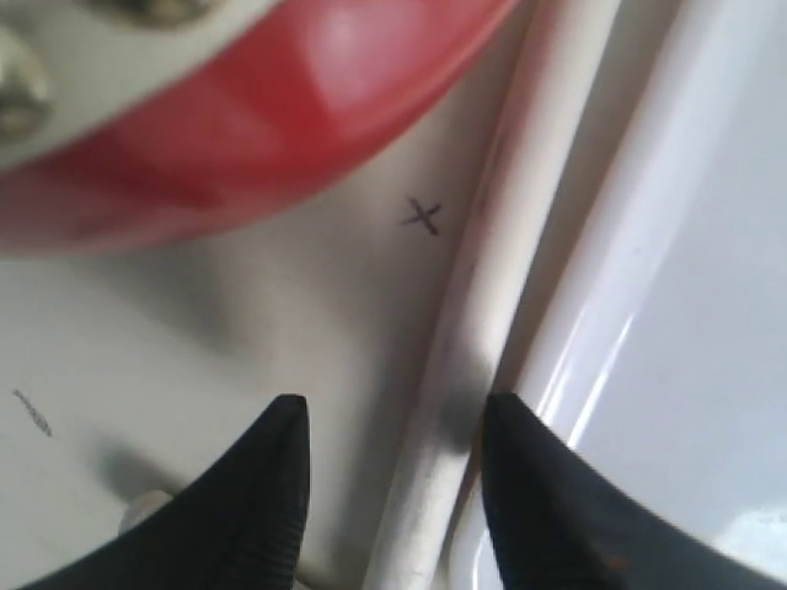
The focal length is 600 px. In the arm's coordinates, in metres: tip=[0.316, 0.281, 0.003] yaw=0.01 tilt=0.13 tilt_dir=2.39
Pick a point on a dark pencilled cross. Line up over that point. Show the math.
Dark pencilled cross: at (422, 215)
Going straight down, the gripper lands at: (405, 393)
Offset right in the image: about 0.002 m
Offset up in the image: about 0.042 m
Image right, in the arm's axes = (cos(yaw), sin(yaw)) = (cos(0.01), sin(0.01)) = (1.000, 0.010)
Image up, in the arm's axes = (-sin(yaw), cos(yaw)) = (-0.010, 1.000)
Move = offset right * image right + offset up * image up = 0.002 * (1.000, 0.010) + 0.042 * (-0.010, 1.000) = (0.002, 0.042) m
Target = tip + move = (0.316, 0.281) + (0.002, 0.042) = (0.318, 0.323) m
Distance to move = sqrt(0.002^2 + 0.042^2) = 0.042 m
Lined up before the move (within 0.02 m)? 0.042 >= 0.02, so no
